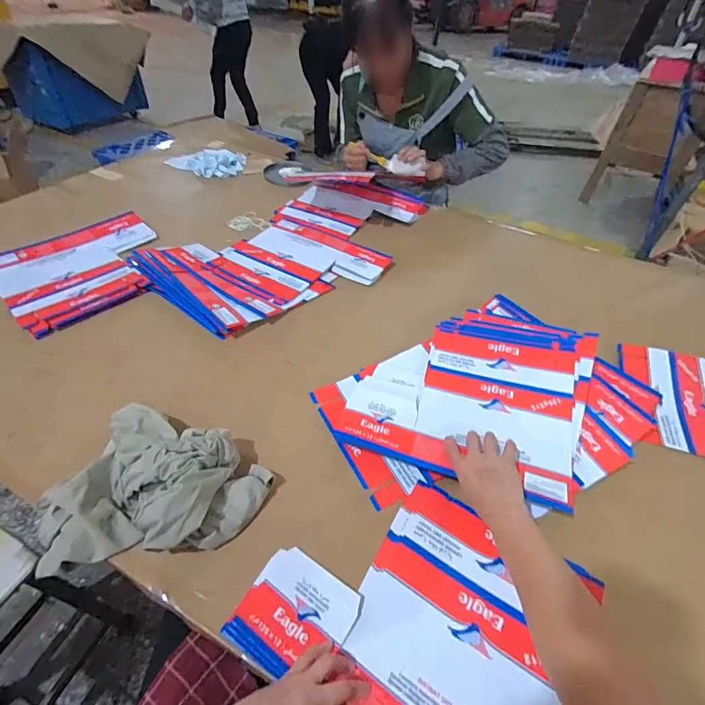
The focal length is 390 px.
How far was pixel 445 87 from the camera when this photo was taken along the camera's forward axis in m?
1.09

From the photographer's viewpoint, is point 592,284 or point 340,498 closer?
point 340,498

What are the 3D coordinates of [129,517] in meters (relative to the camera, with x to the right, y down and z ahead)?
(-0.291, 0.214, 0.507)

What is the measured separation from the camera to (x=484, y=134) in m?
1.17

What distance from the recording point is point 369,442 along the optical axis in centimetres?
59.6

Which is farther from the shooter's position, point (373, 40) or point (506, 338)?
point (373, 40)

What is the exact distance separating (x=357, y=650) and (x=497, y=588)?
7.31 inches

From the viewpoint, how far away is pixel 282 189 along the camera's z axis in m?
1.25

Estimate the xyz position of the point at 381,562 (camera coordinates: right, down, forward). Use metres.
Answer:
(0.038, 0.271, 0.503)

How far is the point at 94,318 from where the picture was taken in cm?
79.3

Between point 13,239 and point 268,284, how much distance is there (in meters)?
0.79

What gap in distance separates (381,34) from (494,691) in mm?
1330

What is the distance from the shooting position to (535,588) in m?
0.38

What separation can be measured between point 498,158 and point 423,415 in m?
0.91

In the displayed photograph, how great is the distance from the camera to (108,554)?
1.596 ft

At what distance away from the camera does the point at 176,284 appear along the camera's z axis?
848 mm

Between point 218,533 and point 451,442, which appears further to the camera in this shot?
point 451,442

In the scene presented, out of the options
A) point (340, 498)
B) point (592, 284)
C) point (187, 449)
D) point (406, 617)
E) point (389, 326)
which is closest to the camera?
point (406, 617)

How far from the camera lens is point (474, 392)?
669mm

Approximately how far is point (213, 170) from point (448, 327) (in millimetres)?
993

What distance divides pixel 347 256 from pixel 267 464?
57.0 centimetres

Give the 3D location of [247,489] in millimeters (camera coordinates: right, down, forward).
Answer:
(-142, 184, 525)

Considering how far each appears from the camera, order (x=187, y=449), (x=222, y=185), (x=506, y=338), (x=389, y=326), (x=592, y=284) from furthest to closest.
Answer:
(x=222, y=185) > (x=592, y=284) > (x=389, y=326) > (x=506, y=338) > (x=187, y=449)
